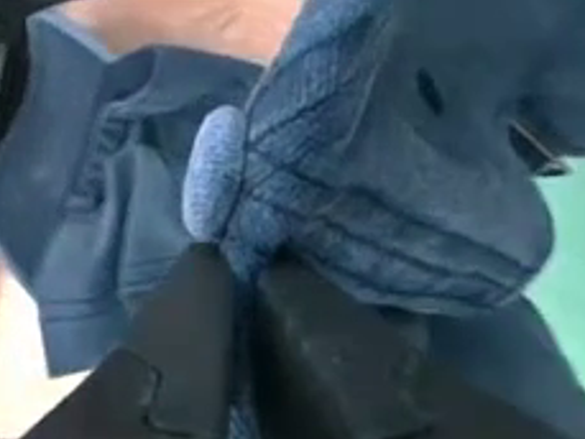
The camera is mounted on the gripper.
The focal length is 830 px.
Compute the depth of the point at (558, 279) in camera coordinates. 36.8 cm.
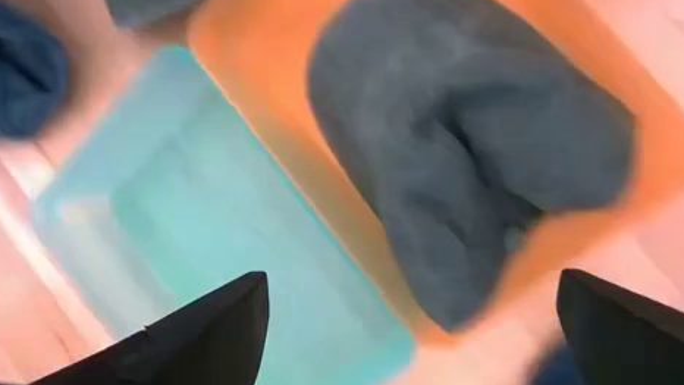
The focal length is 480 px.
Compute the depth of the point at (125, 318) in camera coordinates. 43.2 cm.
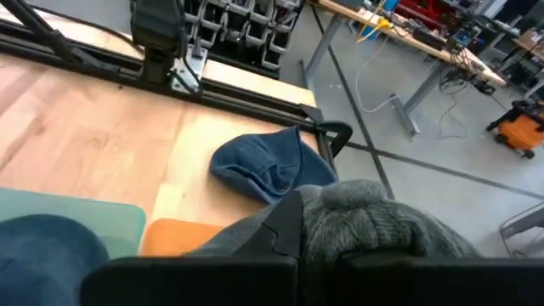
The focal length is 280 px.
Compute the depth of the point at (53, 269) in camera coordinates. 26.3 cm.
